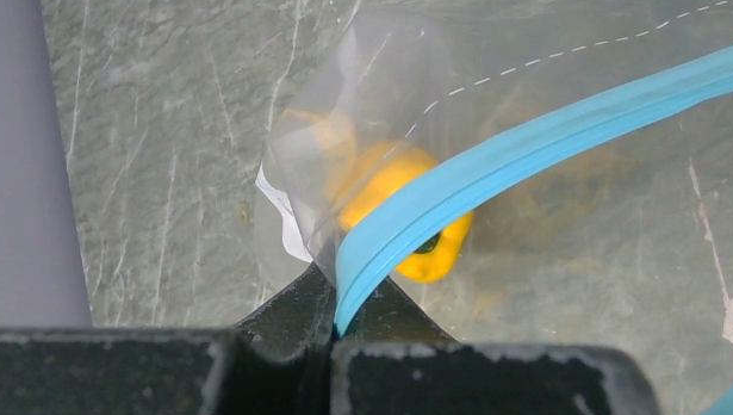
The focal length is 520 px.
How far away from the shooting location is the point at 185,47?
1.423ft

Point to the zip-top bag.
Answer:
[538, 49]

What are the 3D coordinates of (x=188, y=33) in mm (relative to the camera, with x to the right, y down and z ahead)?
(-151, -148, 432)

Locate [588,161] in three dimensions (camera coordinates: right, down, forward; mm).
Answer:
(140, -29, 320)

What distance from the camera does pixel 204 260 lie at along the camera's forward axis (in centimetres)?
43.5

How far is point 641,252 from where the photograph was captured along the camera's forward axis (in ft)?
1.021

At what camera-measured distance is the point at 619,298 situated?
1.040 feet

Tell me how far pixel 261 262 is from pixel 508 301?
0.192 metres

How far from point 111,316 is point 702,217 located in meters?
0.476

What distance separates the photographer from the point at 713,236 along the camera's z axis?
0.296 meters

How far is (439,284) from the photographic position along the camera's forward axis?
360 millimetres

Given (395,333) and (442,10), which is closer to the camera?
(395,333)

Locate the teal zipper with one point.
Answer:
[586,127]

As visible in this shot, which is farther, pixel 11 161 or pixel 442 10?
pixel 11 161

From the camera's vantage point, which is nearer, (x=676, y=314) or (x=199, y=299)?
(x=676, y=314)

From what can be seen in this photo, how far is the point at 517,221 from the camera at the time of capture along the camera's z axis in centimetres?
33.8

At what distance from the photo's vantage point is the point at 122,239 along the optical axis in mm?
469

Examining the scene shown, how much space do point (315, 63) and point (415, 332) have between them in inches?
13.29

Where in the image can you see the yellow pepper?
(396, 191)

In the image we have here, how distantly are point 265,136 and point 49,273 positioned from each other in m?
0.254
